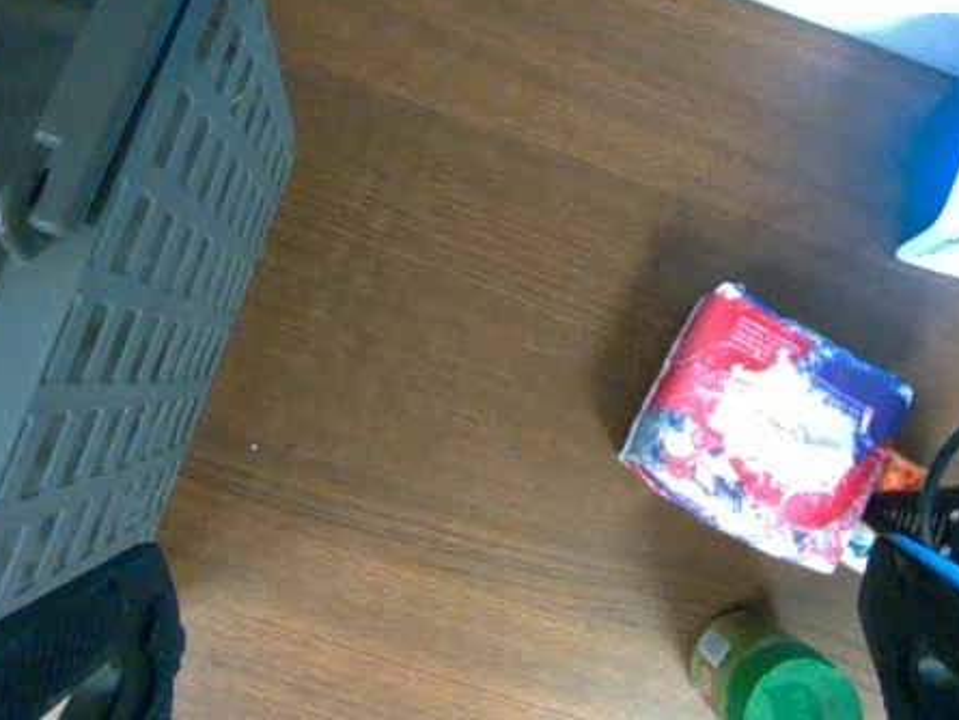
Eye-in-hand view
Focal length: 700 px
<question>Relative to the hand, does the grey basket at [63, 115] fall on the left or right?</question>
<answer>left</answer>
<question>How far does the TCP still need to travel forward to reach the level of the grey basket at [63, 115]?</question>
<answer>103 mm</answer>
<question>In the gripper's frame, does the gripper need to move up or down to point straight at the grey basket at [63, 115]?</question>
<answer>up</answer>
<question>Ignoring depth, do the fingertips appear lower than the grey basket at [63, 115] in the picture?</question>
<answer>yes</answer>
